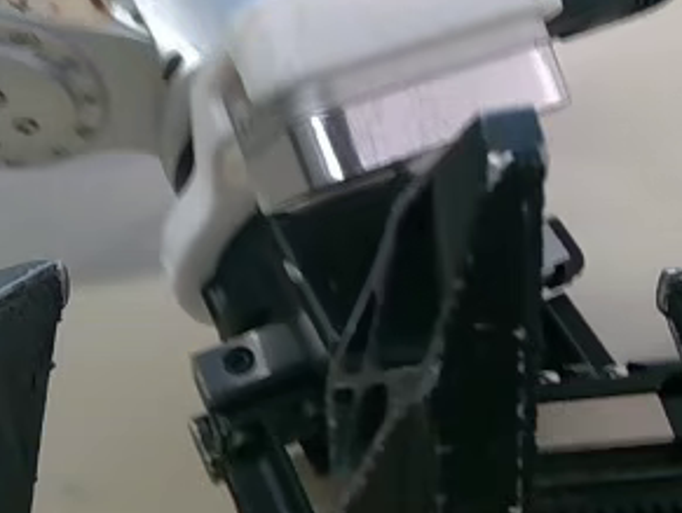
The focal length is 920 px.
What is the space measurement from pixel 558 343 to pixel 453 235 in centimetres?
10.7

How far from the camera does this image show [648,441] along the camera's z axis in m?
0.118

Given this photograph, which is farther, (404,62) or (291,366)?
(291,366)

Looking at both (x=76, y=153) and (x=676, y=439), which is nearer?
(x=676, y=439)

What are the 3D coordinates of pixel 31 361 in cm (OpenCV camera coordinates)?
(-3.0, 1.0, 9.2)

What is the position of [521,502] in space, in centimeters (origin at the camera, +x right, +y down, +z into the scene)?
(1.6, 2.2, 8.5)

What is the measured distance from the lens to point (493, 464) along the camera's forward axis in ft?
0.269

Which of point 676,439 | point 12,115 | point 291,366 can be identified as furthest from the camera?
point 12,115

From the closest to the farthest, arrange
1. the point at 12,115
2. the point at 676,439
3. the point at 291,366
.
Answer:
the point at 676,439
the point at 291,366
the point at 12,115

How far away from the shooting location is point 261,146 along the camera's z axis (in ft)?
0.443

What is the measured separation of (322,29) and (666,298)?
0.053 m

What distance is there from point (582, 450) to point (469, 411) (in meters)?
0.045

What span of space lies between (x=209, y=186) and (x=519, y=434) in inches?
3.84

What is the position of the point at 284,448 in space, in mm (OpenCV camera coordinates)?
(-9, 32, 156)

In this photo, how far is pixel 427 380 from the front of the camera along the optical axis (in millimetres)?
78

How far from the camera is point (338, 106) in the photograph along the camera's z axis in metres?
0.120

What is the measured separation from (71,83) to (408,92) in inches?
4.17

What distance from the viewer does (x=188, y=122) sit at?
198mm

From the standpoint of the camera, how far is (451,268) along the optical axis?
0.237ft

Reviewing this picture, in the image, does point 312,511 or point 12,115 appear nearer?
point 312,511

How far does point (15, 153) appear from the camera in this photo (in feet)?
0.705

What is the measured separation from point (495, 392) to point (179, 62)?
13.6cm

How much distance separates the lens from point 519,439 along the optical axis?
0.081 meters
